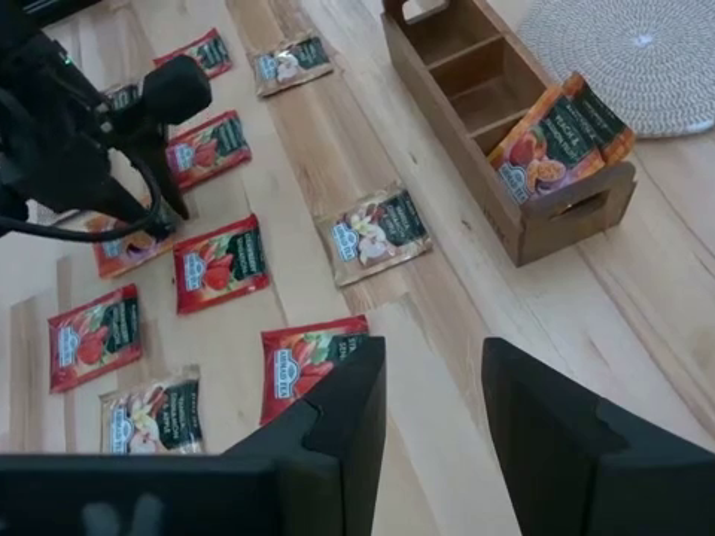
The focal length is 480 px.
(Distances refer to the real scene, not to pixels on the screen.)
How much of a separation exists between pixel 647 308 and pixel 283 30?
0.43 m

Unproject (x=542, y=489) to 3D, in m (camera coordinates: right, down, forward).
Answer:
(0.029, 0.034, 0.073)

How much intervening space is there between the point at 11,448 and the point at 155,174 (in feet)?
0.74

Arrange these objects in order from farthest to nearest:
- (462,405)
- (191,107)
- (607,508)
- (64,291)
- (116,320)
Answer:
(64,291) → (116,320) → (191,107) → (462,405) → (607,508)

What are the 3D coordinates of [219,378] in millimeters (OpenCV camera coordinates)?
(-96, 78, 346)

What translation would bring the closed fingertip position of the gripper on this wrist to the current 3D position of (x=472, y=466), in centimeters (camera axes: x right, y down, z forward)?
(5.0, 9.7, 17.1)

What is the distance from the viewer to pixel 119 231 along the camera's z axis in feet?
1.26

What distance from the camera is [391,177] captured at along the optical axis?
0.39 meters

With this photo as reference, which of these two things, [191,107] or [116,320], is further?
[116,320]

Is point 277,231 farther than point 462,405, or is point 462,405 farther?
point 277,231

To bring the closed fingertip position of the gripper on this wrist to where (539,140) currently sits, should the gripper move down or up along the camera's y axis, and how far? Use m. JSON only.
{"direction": "up", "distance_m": 0.102}

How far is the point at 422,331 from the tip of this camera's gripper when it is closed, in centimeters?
21.9

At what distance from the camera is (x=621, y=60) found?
37.3 cm

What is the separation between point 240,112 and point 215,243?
14.7 centimetres

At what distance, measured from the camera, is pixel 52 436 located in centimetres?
36.0

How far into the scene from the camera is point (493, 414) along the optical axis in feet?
0.31

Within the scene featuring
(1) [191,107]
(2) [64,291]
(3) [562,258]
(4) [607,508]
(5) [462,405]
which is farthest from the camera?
(2) [64,291]

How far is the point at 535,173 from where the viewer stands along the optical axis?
0.31 metres

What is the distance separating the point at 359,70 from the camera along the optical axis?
0.45 metres

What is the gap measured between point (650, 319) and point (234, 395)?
27.6 cm

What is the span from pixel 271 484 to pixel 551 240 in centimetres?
30.2

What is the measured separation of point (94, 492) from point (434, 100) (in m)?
0.35

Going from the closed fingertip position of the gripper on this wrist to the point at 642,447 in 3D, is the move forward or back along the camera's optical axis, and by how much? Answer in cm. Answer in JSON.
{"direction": "back", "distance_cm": 5.1}

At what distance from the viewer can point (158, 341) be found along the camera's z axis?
0.37m

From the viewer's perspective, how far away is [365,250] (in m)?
0.36

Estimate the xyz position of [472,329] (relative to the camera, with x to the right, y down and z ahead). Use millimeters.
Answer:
(77, 41, 315)

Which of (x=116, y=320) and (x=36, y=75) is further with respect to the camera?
(x=116, y=320)
